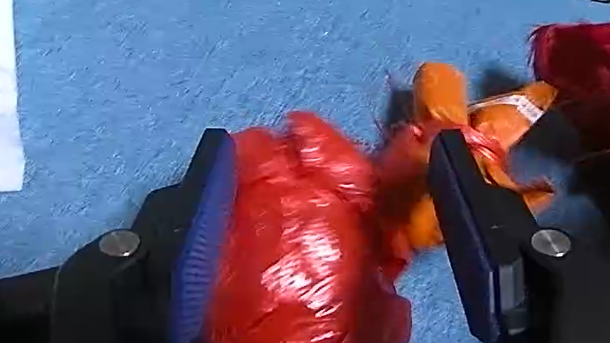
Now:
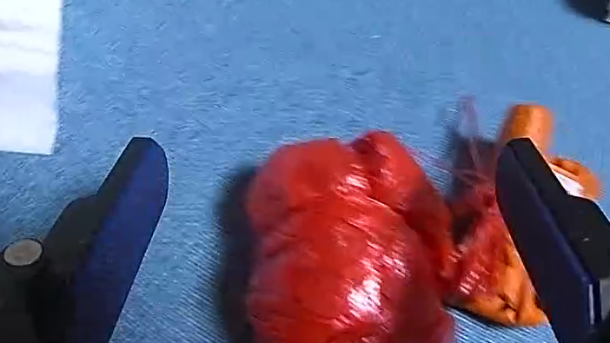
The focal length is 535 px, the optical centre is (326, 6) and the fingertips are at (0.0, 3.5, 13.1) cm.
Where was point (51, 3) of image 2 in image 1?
[5, 44]
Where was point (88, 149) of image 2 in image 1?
[55, 182]
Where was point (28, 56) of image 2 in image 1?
out of view
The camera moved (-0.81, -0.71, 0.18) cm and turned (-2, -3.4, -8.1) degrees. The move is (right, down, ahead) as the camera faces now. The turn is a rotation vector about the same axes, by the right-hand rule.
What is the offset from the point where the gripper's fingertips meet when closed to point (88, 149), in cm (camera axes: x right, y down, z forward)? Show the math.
Match in image 1: (55, 182)
Lens distortion: too large to triangulate
Estimated depth ≈ 15.7 cm
Right of the camera ≈ -7.8 cm
Down from the camera ≈ 4.6 cm
Offset = (right, down, depth) - fingertips = (-7.8, 4.6, 15.7) - (0.0, 3.5, 13.1) = (-7.8, 1.1, 2.6) cm
Between the fingers? no
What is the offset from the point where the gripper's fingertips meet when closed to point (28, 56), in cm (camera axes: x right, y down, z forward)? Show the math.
Match in image 1: out of view, so can't triangulate
Estimated depth ≈ 15.6 cm
Right of the camera ≈ -9.8 cm
Down from the camera ≈ 1.6 cm
Offset = (right, down, depth) - fingertips = (-9.8, 1.6, 15.6) - (0.0, 3.5, 13.1) = (-9.8, -1.9, 2.5) cm
Between the fingers? no
